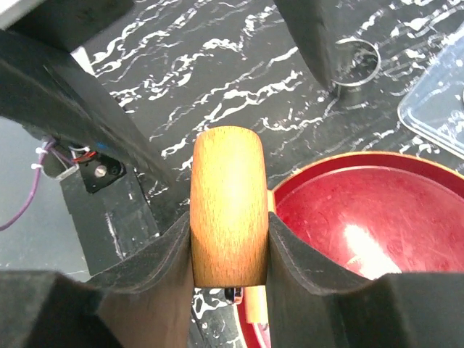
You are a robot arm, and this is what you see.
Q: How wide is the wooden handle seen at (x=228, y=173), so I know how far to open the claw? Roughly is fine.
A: About 0.03 m
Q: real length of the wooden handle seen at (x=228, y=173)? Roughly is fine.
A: About 0.06 m
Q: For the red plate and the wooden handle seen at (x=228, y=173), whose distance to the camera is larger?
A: The red plate
